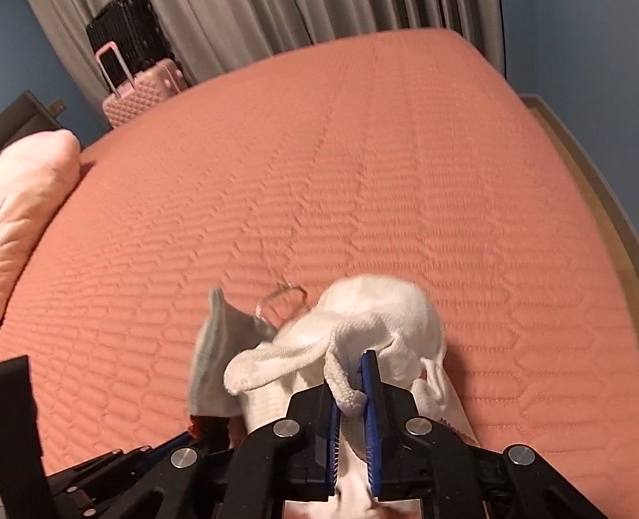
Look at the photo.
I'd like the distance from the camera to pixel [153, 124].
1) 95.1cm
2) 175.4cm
1

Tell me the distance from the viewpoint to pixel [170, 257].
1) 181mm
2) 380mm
2

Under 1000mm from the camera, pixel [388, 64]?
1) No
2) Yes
2

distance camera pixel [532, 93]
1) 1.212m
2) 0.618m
1

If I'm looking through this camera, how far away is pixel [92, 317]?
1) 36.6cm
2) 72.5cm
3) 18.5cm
1

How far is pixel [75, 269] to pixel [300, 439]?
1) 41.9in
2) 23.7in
2

